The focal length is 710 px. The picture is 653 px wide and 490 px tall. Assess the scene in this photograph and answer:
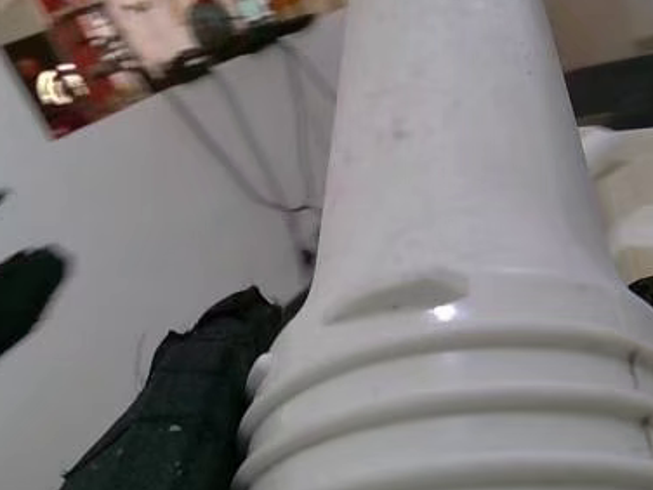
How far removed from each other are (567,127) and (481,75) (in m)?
0.012

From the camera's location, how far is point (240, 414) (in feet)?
0.243

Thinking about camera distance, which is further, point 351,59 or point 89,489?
point 351,59

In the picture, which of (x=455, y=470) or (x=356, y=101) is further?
(x=356, y=101)

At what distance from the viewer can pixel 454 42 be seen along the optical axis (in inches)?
3.40

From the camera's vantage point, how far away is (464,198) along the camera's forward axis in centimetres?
7.1

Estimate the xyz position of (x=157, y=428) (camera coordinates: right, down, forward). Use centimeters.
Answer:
(-1.6, 1.7, 6.8)

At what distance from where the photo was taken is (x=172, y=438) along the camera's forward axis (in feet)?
0.221

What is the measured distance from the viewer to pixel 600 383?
0.196 feet

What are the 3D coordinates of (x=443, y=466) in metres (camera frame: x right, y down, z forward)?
(0.010, 0.019, 0.059)

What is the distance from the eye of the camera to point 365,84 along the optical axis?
0.091 m

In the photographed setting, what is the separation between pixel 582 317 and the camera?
0.062 meters

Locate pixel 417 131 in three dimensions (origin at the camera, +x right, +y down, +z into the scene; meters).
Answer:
(0.010, -0.013, 0.078)

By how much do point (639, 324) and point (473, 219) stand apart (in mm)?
19

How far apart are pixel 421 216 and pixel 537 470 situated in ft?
0.087

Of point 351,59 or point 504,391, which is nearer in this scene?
point 504,391

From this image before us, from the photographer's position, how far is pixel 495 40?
0.087 metres

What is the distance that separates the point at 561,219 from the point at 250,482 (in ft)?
0.131

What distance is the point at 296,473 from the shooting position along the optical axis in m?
0.064

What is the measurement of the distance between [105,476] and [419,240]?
36mm

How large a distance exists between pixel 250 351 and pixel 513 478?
0.036 m
